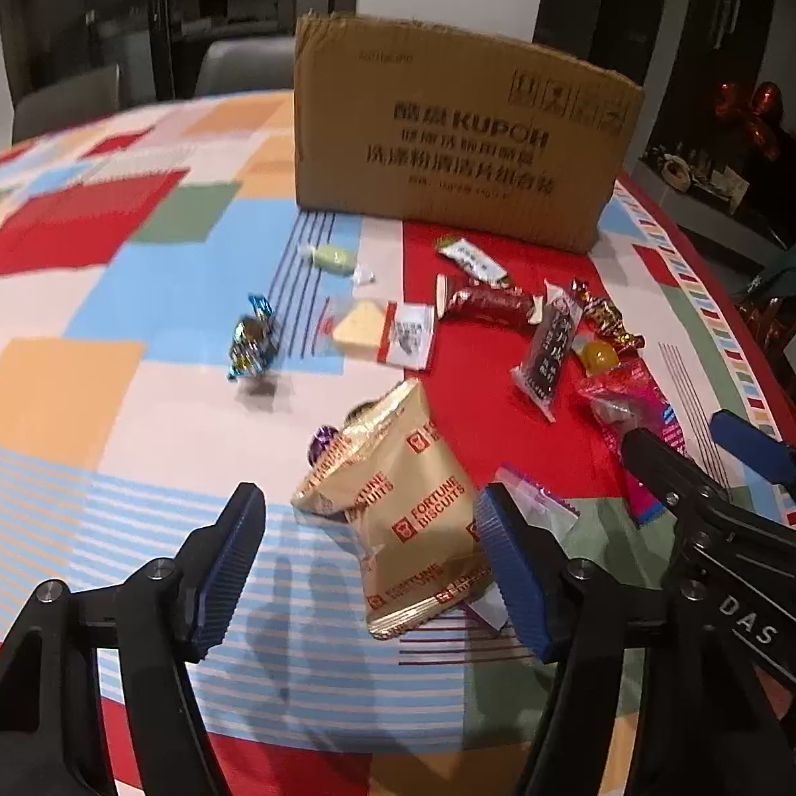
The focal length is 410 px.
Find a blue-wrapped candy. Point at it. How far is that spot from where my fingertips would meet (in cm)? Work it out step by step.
Where the fingertips would meet: pixel (369, 491), depth ≈ 13.1 cm
Blue-wrapped candy: pixel (251, 355), depth ≈ 18.2 cm
Forward = object depth - fingertip depth = 18.2 - 13.1 = 5.1 cm
Right of the fingertips ≈ -5.4 cm
Down from the fingertips ≈ -4.9 cm
Straight-line distance = √(forward² + right² + down²) = √(5.1² + (-5.4)² + (-4.9)²) = 8.9 cm
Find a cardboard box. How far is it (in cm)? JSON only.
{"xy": [442, 124], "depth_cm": 22.0}
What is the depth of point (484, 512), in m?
0.111
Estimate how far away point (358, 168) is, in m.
0.256
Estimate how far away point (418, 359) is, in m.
0.202
